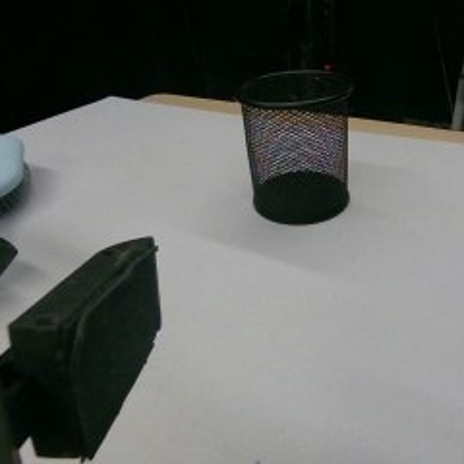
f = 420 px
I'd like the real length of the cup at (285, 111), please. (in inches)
about 5 in
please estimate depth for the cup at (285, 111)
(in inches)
about 11 in
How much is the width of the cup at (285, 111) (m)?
about 0.07 m
